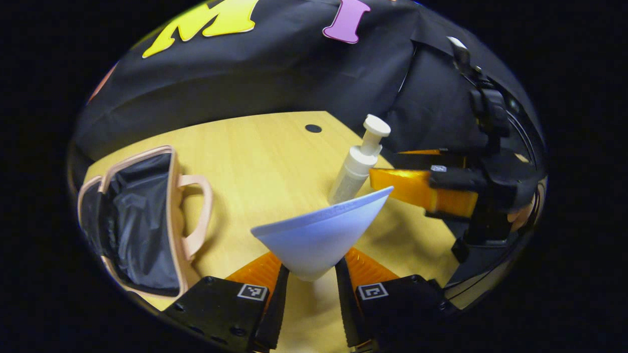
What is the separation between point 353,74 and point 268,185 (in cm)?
53.9

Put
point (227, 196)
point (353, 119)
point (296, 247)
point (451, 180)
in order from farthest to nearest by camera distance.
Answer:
point (353, 119) → point (227, 196) → point (451, 180) → point (296, 247)

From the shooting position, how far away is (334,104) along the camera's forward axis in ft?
1.895

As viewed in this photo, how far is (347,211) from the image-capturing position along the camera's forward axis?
0.215 feet

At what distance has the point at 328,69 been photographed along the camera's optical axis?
43.5 cm

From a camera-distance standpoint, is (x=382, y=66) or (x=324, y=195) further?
(x=382, y=66)

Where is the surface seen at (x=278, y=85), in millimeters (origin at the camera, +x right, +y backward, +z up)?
(-114, -425, 334)

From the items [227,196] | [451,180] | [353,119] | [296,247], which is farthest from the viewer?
[353,119]

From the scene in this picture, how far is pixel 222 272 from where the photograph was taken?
16.1 cm

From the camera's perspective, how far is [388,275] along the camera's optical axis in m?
0.076

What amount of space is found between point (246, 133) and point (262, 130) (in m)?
0.049

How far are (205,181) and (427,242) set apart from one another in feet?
1.535

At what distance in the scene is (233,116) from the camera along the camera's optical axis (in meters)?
0.439

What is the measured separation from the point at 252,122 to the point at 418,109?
72.3cm

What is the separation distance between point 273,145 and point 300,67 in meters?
0.317

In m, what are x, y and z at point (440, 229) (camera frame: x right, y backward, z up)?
(0.348, -0.311, -0.165)

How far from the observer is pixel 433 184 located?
0.115 metres

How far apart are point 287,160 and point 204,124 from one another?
1.056 ft

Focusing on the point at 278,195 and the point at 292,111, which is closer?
the point at 278,195

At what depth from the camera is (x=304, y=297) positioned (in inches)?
6.49

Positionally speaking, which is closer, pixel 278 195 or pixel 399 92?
pixel 278 195

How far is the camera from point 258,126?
1.423 feet

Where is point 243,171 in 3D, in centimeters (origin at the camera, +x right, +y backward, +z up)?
(-14.5, -30.6, 1.2)
